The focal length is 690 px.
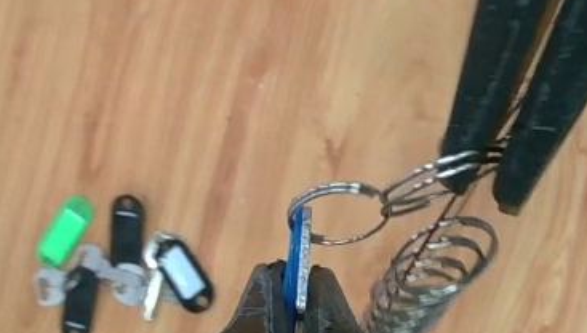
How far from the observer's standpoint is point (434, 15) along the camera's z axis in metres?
0.387

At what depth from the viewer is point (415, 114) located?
14.96 inches

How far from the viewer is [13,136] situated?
46.8 cm

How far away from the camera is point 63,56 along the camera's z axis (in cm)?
46.6

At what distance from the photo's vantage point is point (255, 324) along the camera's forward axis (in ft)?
0.347

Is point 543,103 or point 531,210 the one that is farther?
point 531,210

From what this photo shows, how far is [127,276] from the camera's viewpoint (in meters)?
0.413

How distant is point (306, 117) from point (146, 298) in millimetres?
143

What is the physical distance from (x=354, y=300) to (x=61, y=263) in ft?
0.618

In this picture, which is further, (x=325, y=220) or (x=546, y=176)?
(x=325, y=220)

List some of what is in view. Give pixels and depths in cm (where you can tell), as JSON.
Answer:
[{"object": "blue-headed key", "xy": [299, 245], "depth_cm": 12.7}, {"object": "silvery keyring", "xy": [339, 210]}]

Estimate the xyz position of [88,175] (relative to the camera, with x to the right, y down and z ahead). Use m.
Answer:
(-0.130, 0.006, 0.442)

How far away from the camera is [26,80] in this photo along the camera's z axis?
0.473 m

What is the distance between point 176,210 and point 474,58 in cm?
32.9

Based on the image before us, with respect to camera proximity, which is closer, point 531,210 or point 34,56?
point 531,210

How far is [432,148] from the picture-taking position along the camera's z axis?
1.222 feet

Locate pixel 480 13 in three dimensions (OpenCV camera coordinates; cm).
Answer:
(2.8, -2.3, 10.3)

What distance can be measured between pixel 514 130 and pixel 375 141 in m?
0.275
